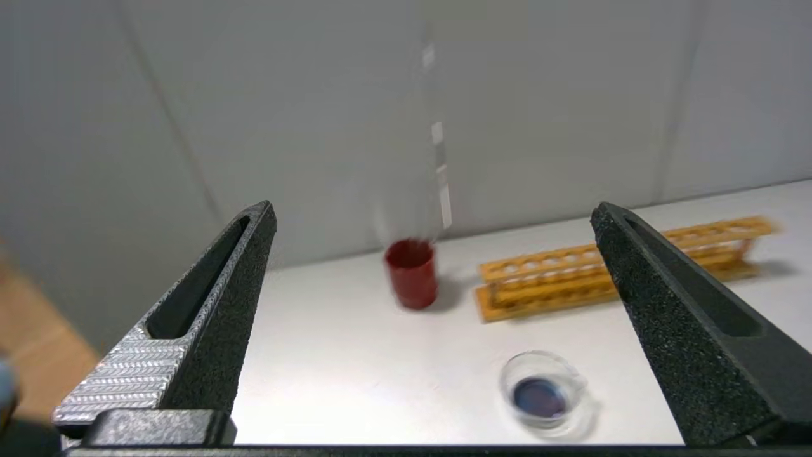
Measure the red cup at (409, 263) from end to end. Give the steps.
Physical size ≈ 11.3 cm
Endpoints: (407, 238), (415, 309)
Size in the image = sqrt((415 - 407)^2 + (309 - 238)^2) = 71 px
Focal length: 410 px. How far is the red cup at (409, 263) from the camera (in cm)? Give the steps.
Distance = focal length * physical size / size in the image = 410 * 11.3 / 71 = 65.3 cm
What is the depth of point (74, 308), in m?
0.840
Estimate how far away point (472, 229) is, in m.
0.792
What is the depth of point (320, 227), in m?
0.766
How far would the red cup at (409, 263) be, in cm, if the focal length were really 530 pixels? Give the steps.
Distance = focal length * physical size / size in the image = 530 * 11.3 / 71 = 84.4 cm
